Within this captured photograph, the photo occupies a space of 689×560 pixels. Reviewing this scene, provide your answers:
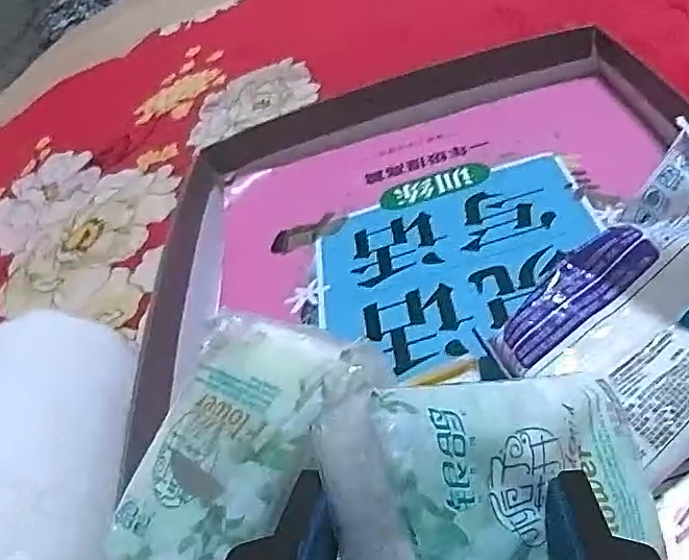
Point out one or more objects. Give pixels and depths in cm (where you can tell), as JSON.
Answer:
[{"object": "white paper roll", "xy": [20, 472], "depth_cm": 16.1}, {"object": "pink book", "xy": [446, 223], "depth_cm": 26.6}, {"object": "white-and-purple packet", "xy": [666, 306], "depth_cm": 17.0}, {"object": "shallow grey box", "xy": [395, 76]}]

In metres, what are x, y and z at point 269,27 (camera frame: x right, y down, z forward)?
(-0.076, -0.237, 0.575)

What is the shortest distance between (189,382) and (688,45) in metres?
0.325

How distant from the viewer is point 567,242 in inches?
9.16

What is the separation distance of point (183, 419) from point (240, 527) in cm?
3.9

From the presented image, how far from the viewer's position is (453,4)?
47.5cm

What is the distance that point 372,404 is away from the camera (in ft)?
0.372

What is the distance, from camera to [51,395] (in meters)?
0.186

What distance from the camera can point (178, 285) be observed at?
10.64 inches

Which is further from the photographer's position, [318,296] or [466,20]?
[466,20]

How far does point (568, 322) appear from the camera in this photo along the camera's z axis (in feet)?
0.578

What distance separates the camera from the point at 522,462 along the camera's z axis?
0.361 ft

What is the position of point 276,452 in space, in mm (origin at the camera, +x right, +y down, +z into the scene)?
(-15, 35, 130)

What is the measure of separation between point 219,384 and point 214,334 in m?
0.018

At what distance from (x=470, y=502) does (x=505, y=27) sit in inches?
15.36

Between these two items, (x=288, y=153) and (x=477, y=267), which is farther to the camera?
(x=288, y=153)

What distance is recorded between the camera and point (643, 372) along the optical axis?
16.2 cm

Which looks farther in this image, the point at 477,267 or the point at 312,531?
the point at 477,267
